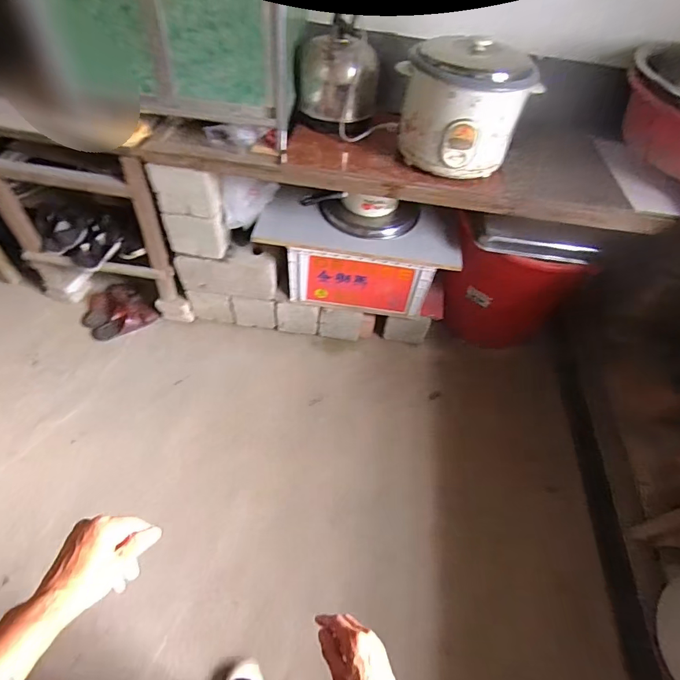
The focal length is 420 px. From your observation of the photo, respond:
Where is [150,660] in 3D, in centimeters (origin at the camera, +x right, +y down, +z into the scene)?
(-46.1, 77.8, 101.4)

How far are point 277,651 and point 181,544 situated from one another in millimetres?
374

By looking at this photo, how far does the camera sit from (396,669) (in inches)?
40.56

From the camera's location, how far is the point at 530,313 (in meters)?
1.50

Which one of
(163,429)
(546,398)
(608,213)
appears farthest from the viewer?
(546,398)

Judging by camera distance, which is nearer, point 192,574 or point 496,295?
point 192,574

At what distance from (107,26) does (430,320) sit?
1243 mm

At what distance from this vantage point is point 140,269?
1421 millimetres

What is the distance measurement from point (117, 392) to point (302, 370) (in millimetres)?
632

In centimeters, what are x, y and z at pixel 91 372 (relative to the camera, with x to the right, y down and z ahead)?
(-86.0, 11.1, 144.3)

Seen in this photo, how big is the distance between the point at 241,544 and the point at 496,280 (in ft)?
3.98

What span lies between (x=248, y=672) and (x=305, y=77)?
1504mm

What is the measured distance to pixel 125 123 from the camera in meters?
1.17

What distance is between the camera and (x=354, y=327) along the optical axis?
1.57m

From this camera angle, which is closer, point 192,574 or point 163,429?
point 192,574

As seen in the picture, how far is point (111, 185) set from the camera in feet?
4.44

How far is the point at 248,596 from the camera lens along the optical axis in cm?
110.4

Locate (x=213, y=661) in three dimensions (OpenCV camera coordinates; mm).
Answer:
(-309, 783, 1016)

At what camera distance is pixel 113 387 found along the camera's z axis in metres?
1.42

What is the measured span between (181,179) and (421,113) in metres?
0.67

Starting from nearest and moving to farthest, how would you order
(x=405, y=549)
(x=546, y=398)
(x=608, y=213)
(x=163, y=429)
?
(x=608, y=213) < (x=405, y=549) < (x=163, y=429) < (x=546, y=398)

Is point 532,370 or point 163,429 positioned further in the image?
point 532,370

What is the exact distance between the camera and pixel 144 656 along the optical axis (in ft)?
3.33
